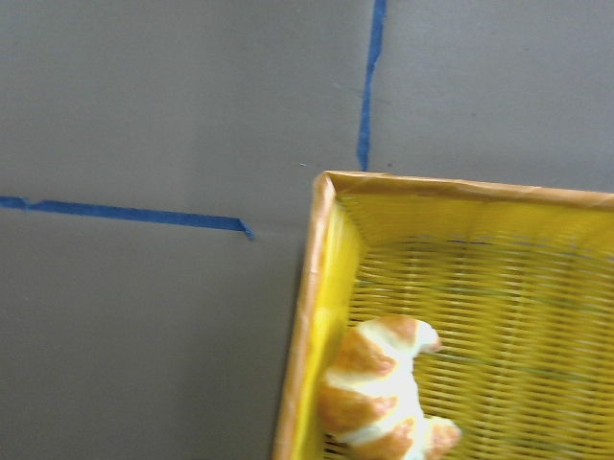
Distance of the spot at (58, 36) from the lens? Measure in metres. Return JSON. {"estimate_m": 0.380}
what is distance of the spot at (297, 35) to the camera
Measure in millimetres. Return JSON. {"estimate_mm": 359}
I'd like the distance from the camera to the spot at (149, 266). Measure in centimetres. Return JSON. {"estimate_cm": 35.3}
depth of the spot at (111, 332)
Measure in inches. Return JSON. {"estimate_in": 13.8}
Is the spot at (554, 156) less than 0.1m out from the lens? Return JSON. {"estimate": false}
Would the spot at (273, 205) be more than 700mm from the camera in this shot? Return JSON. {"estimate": false}
